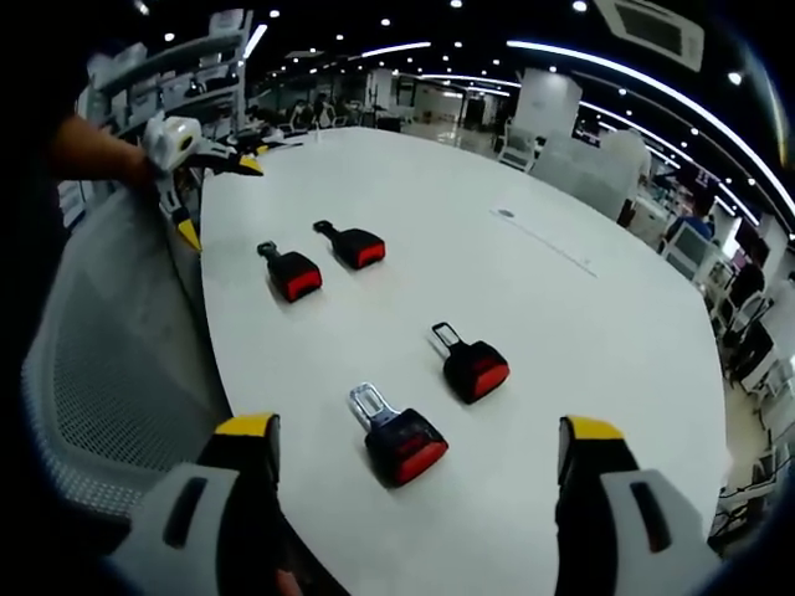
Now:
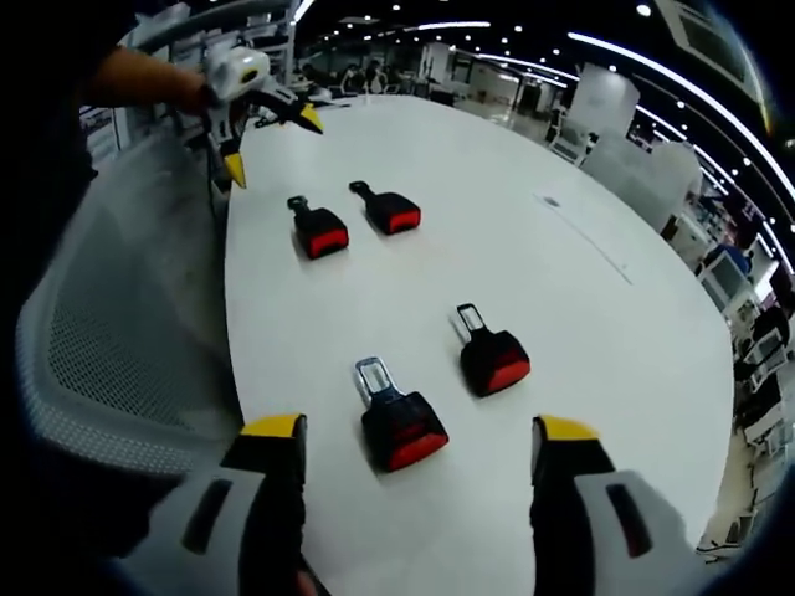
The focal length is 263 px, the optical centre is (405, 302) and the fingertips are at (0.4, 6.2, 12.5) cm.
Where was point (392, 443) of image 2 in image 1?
[397, 459]
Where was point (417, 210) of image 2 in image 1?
[382, 242]
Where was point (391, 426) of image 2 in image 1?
[393, 443]
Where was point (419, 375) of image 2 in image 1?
[408, 393]
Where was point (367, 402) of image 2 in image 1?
[366, 426]
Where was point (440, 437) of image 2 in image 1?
[440, 446]
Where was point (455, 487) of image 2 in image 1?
[462, 489]
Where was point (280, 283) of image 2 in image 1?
[262, 329]
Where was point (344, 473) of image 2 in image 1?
[358, 494]
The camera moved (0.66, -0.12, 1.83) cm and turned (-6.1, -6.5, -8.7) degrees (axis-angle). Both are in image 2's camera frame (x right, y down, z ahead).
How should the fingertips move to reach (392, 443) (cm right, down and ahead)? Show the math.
Match in image 1: (397, 459)
Lens distortion: too large to triangulate
Estimated depth: about 15.1 cm
Right of the camera: about -0.8 cm
Down from the camera: about 9.0 cm
From the fingertips = (right, down, depth) - fingertips = (-0.8, 9.0, 15.1) - (0.4, 6.2, 12.5) = (-1.2, 2.8, 2.6) cm
Would the fingertips close on that exact spot? no
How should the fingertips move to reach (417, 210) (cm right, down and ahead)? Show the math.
Match in image 1: (382, 242)
Lens distortion: small
Without the rotation = (382, 242) rotated by (6.1, 6.5, 8.7) degrees = (423, 211)
Shift in x = 423 - 417 = 6 px, too small to triangulate
Estimated depth: about 31.7 cm
Right of the camera: about 1.6 cm
Down from the camera: about -11.6 cm
From the fingertips = (right, down, depth) - fingertips = (1.6, -11.6, 31.7) - (0.4, 6.2, 12.5) = (1.2, -17.8, 19.2) cm
Would the fingertips close on that exact spot? no
